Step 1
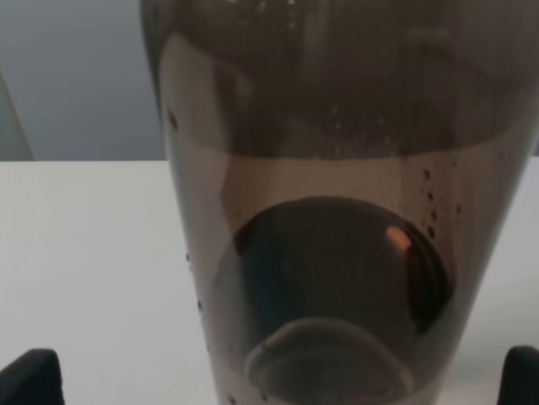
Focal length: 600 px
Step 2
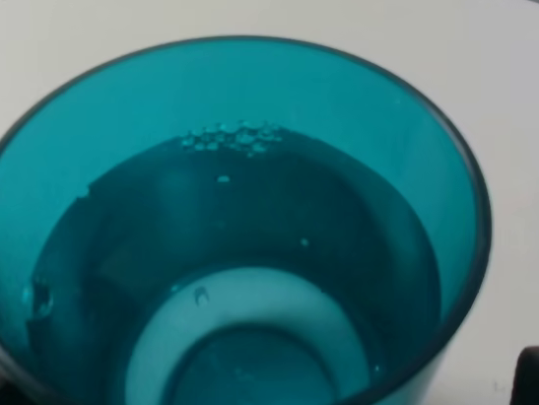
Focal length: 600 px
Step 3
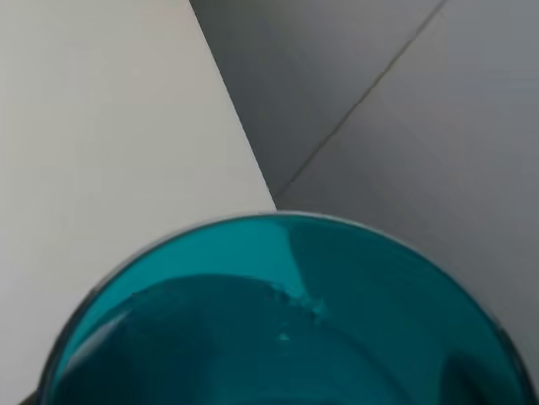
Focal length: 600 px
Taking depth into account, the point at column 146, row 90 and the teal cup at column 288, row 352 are 317 mm apart.
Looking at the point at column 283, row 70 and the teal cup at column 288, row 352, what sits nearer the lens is the teal cup at column 288, row 352.
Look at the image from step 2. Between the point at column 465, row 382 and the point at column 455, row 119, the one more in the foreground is the point at column 465, row 382.
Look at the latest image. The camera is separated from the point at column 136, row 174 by 358 mm.
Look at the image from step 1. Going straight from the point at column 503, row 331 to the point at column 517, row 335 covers 6 mm.
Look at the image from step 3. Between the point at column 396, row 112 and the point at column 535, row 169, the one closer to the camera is the point at column 535, row 169.
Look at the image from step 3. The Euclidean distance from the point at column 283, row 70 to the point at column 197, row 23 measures 104 mm.
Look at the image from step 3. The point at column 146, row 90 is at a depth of 414 mm.
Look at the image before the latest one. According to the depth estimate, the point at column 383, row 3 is 285 mm from the camera.
